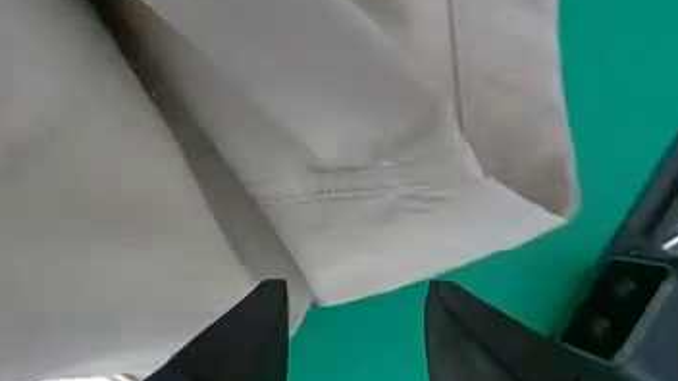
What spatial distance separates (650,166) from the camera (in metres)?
0.285

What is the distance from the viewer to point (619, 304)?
240 millimetres

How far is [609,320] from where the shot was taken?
9.43 inches

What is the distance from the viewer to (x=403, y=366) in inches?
10.32

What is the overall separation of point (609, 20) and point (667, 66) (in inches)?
1.28

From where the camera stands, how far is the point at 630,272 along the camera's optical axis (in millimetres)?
248

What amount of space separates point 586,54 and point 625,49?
0.059 ft

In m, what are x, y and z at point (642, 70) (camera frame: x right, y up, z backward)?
(0.134, 0.053, -0.290)

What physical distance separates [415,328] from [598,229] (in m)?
0.091

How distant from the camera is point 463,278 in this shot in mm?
269

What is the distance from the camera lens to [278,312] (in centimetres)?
9.0

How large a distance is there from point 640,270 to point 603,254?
0.033 m

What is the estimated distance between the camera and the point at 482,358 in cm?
7.9

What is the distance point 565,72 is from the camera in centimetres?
28.6

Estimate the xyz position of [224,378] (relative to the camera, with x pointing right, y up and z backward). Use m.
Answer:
(-0.013, -0.021, -0.068)

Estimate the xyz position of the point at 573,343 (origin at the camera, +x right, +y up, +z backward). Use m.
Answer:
(0.090, -0.060, -0.250)

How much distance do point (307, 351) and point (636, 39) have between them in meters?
0.201
